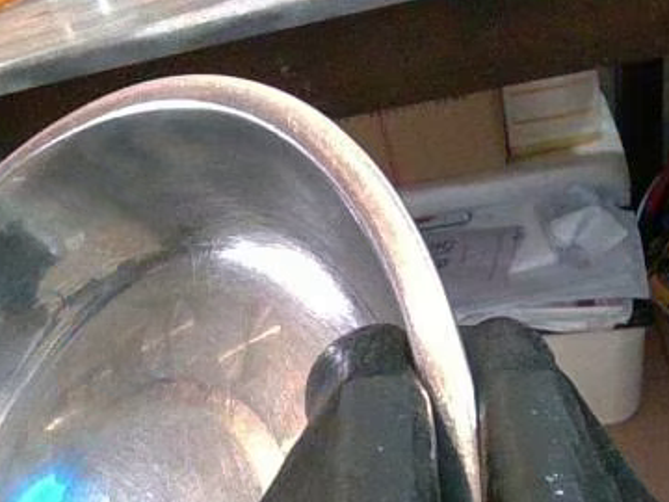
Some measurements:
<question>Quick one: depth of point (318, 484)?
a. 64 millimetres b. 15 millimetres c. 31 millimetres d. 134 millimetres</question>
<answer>a</answer>
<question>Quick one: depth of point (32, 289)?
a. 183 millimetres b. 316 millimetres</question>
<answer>a</answer>
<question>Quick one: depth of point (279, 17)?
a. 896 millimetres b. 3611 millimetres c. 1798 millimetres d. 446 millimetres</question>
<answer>d</answer>
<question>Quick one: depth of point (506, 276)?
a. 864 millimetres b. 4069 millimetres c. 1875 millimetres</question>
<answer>a</answer>
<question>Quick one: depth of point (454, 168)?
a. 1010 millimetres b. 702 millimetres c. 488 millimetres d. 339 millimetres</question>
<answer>a</answer>
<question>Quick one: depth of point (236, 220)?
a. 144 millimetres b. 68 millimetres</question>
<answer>a</answer>
